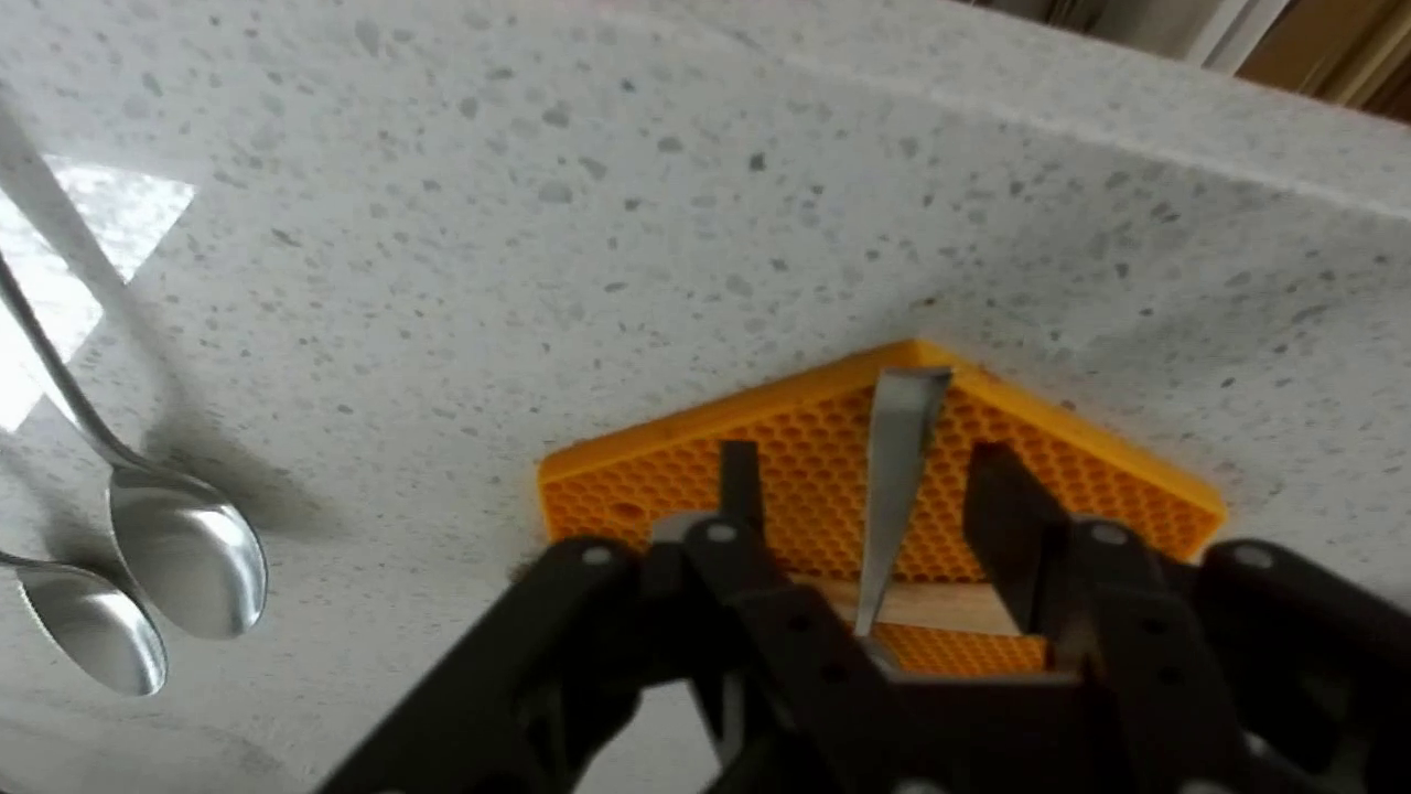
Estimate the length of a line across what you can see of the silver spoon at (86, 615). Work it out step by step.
True span ~ 6.2 cm
Opposite edges: (19, 556), (163, 683)
Span in pixels = sqrt((163 - 19)**2 + (683 - 556)**2) = 192 px
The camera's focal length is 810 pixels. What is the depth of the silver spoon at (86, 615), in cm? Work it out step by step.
Distance = focal length * true span / span in pixels = 810 * 6.2 / 192 = 26.2 cm
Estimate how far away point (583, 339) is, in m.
0.168
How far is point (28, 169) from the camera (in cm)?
14.2
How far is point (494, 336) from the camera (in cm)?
16.8
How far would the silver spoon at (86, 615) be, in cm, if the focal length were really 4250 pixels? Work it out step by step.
Distance = focal length * true span / span in pixels = 4250 * 6.2 / 192 = 137.2 cm
